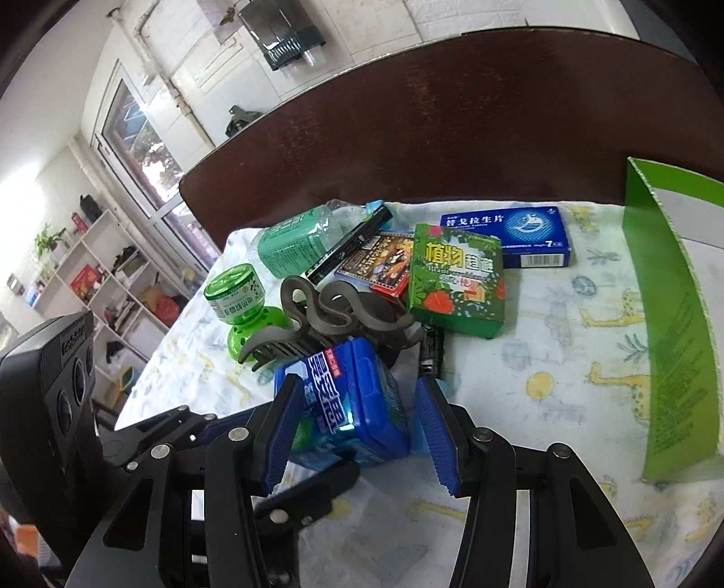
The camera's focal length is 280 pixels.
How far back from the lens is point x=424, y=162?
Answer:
The camera is 211mm from point x=424, y=162.
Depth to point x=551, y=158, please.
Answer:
It's roughly 154mm from the lens.
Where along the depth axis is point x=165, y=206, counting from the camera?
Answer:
I'd estimate 1439mm.
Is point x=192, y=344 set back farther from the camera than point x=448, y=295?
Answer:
yes
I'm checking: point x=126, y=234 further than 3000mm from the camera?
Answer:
no
